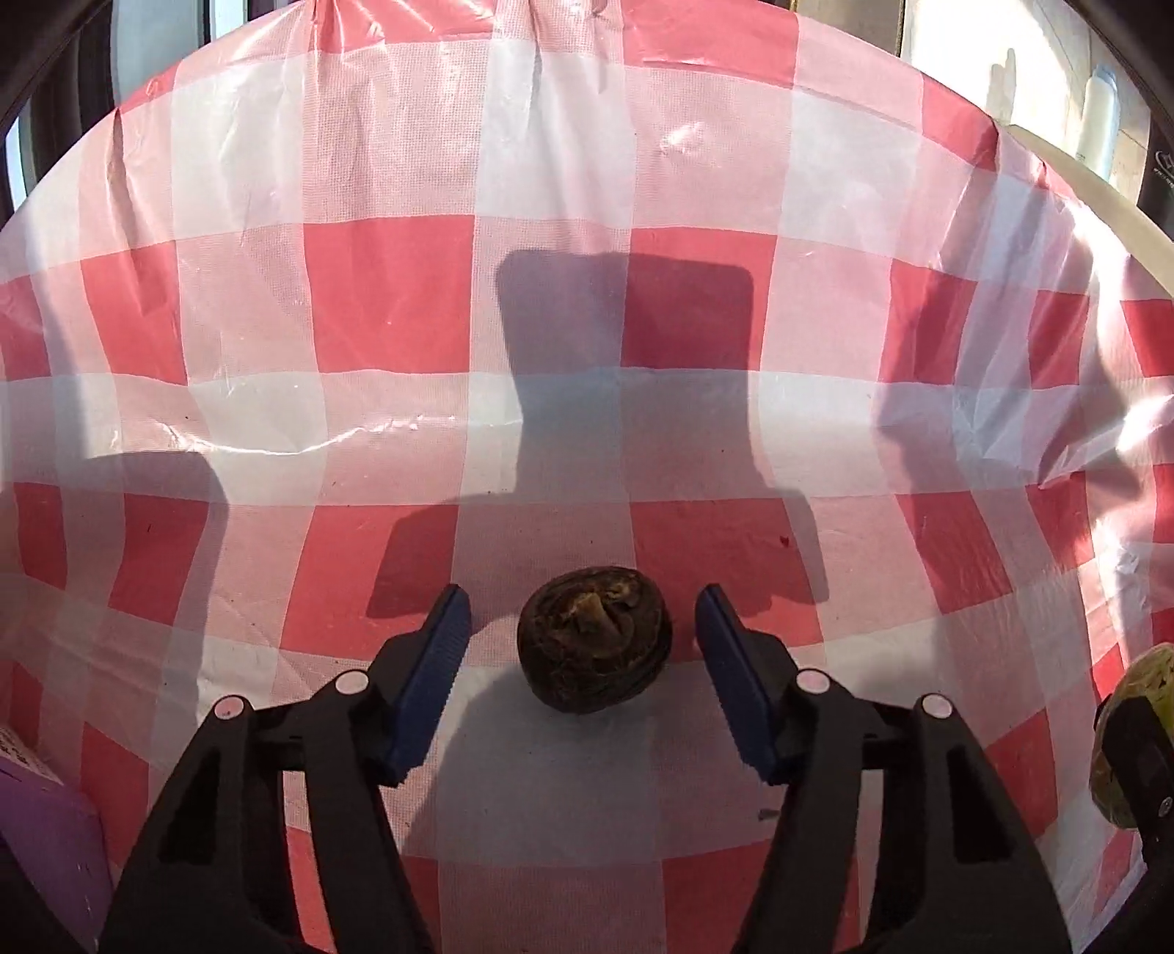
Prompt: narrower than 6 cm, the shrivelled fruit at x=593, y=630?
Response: Yep.

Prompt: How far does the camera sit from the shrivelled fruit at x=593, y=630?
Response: I'd say 102 mm.

